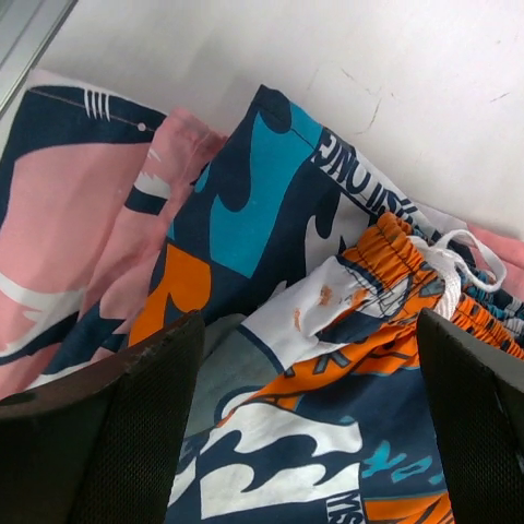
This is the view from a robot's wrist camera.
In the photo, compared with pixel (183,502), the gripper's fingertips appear higher.
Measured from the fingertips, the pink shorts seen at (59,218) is 124 millimeters away.
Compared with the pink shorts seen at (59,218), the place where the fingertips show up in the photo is lower.
